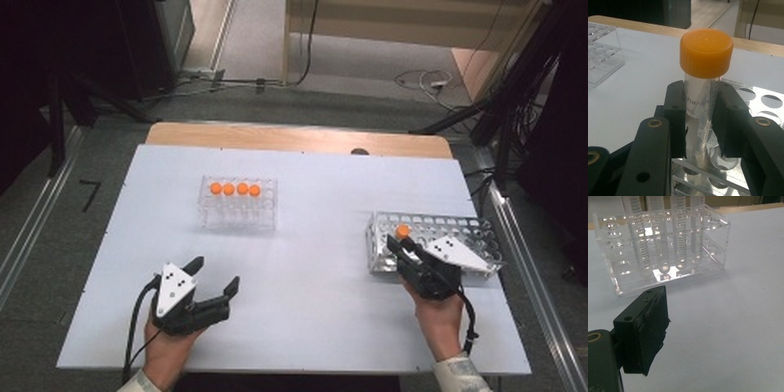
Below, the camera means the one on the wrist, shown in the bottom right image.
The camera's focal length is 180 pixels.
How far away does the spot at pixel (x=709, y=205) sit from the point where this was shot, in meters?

1.601

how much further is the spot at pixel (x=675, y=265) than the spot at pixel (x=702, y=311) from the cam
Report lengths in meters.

0.036

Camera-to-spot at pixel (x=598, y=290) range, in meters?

0.243

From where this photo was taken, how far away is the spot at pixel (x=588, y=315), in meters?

0.211

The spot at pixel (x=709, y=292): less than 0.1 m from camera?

nope

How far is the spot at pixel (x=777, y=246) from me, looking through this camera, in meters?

0.327

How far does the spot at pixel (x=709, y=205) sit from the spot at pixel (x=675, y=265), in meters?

1.580

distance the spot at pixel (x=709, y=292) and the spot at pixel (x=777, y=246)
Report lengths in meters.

0.200

